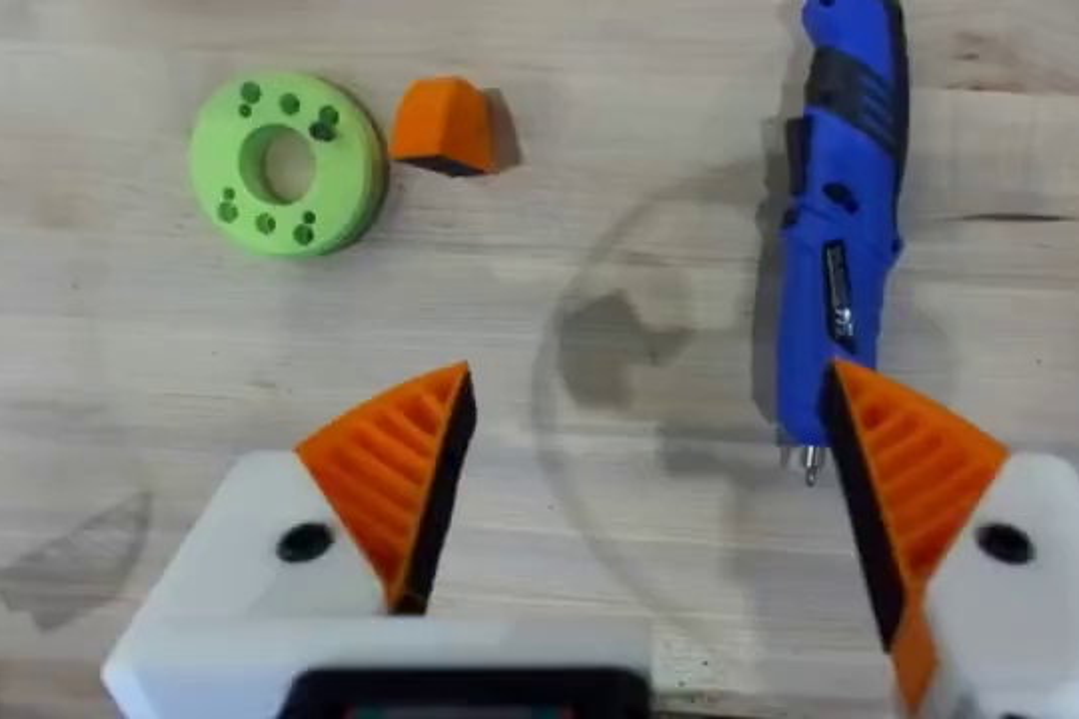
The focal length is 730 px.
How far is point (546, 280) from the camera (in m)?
0.370
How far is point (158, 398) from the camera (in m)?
0.389
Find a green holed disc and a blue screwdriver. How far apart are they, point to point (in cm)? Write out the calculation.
Green holed disc: at (270, 102), depth ≈ 34.3 cm
Blue screwdriver: at (848, 138), depth ≈ 31.8 cm
Offset across the image ≈ 26.5 cm
Depth offset = 34.3 - 31.8 = 2.5 cm
Straight-line distance = √(offset across the image² + depth offset²) = √(26.5² + 2.5²) = 26.6 cm
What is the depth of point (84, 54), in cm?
36.4
